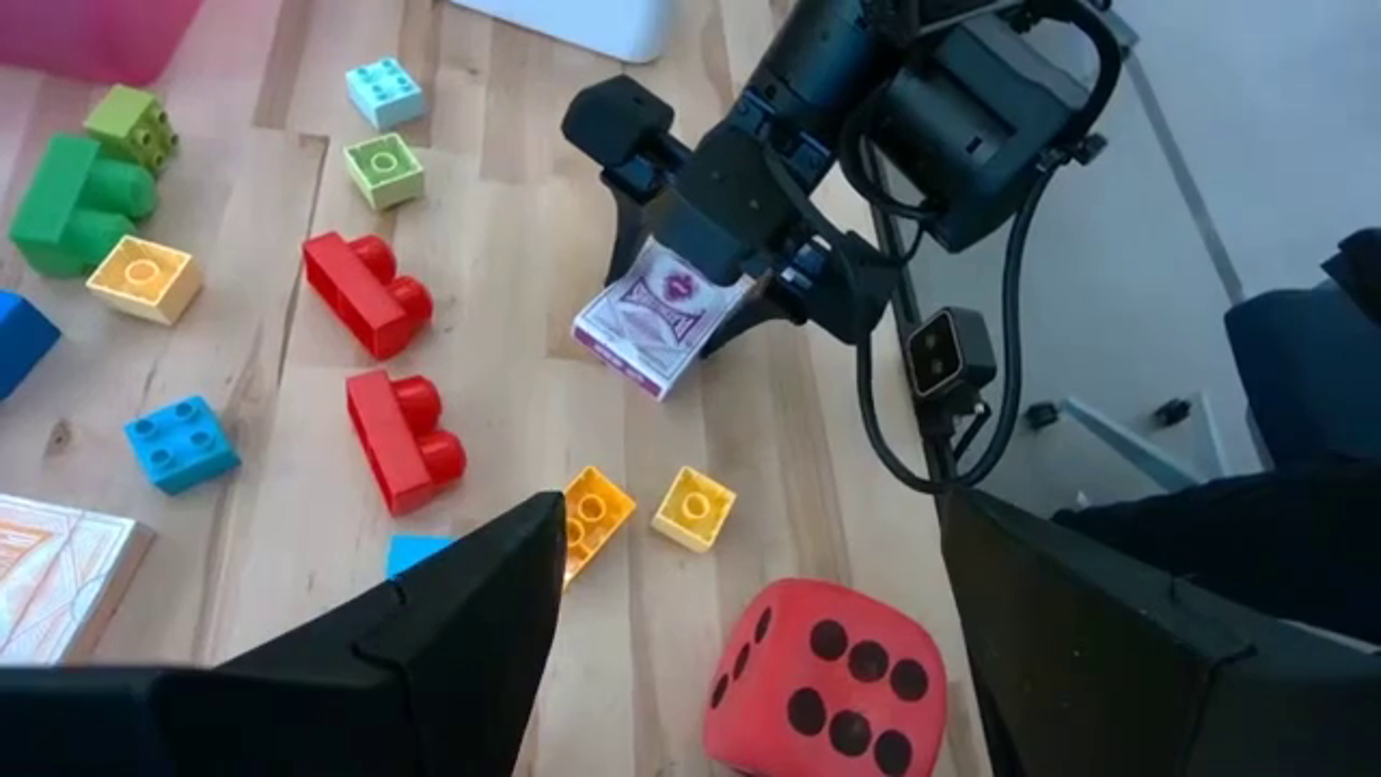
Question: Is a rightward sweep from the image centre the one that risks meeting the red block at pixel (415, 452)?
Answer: no

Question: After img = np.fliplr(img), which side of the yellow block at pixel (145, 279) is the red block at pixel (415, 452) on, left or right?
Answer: left

